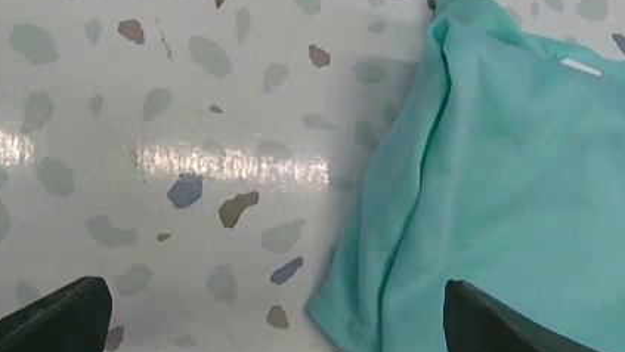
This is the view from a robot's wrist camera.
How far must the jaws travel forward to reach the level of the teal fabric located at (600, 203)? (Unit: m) 0.095
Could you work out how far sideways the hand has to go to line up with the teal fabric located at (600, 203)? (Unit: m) 0.147 to the right
